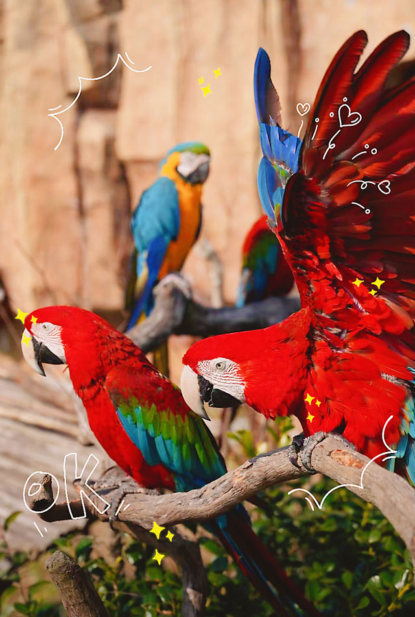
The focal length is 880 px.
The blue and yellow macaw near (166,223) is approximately 15 cm in width.
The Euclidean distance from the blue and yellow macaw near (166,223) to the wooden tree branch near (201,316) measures 22 cm.
